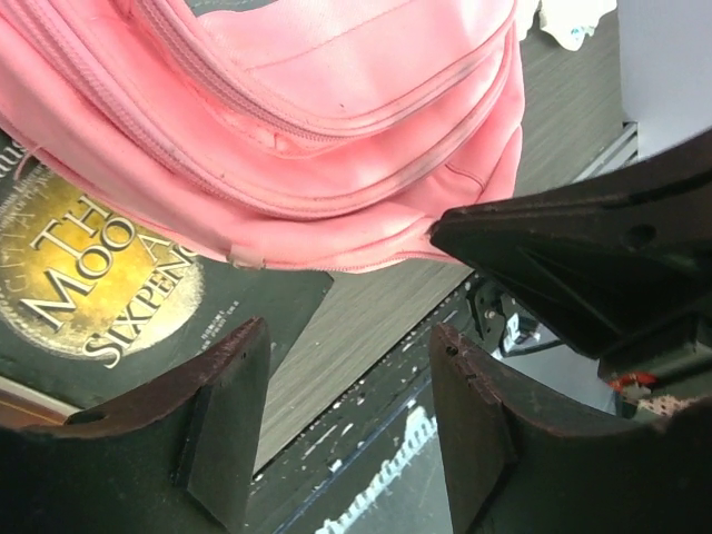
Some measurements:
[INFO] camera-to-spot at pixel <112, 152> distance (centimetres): 14.1
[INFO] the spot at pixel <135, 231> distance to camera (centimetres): 25.5
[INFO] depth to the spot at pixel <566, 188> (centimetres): 17.1
